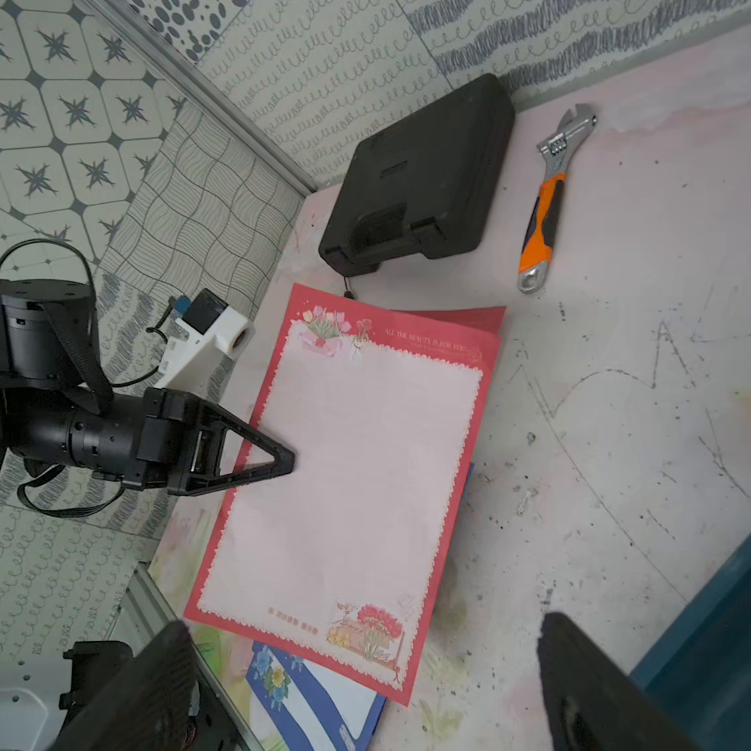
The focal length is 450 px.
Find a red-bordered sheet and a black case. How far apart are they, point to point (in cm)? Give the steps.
Red-bordered sheet: at (319, 577), depth ≈ 31.8 cm
Black case: at (415, 196), depth ≈ 49.5 cm
Gap in the image plane ≈ 33.7 cm
Depth gap = 49.5 - 31.8 = 17.7 cm
Straight-line distance = √(gap in the image plane² + depth gap²) = √(33.7² + 17.7²) = 38.1 cm
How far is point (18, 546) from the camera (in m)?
0.66
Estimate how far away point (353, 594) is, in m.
0.31
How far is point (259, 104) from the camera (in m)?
0.75
